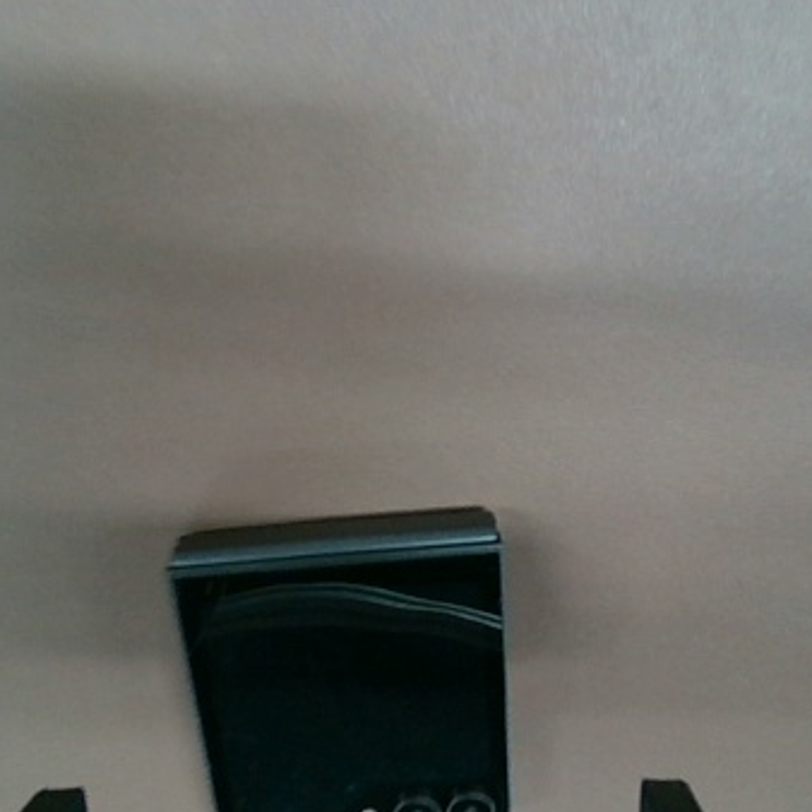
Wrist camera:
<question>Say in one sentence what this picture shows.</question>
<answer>A black folded flip phone lies on a plain beige-grey surface, between the tips of my gripper.</answer>
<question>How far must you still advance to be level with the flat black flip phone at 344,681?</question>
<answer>roughly 1.9 inches</answer>
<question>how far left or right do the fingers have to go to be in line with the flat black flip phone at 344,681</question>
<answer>0.3 inches left</answer>
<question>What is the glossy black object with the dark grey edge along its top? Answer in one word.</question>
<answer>Phone</answer>
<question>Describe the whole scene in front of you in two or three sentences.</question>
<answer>A folded black flip phone with a glossy face and a dark grey hinge lies on a plain, light beige-grey surface, partly cut off by the bottom of the view. The two dark tips of my gripper show at the bottom edge, one on either side of it. The rest of the surface is empty, with soft bands of shadow across it and a brighter patch at the top right.</answer>
